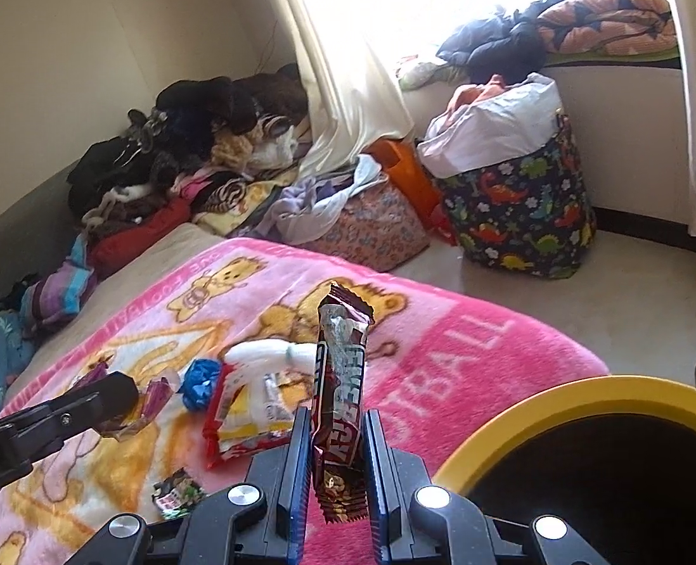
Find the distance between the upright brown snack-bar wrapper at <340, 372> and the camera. It's about 11.2 cm away.
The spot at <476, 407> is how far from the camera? The camera is 29.3 cm from the spot at <476, 407>.
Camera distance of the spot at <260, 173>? That's 179.1 cm.
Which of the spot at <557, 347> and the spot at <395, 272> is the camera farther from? The spot at <395, 272> is farther.
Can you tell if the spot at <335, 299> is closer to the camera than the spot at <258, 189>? yes
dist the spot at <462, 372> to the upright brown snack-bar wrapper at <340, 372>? They're about 24.4 cm apart.
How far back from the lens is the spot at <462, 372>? Maybe 32.7 cm.
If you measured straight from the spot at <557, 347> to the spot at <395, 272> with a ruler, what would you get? 122.7 cm
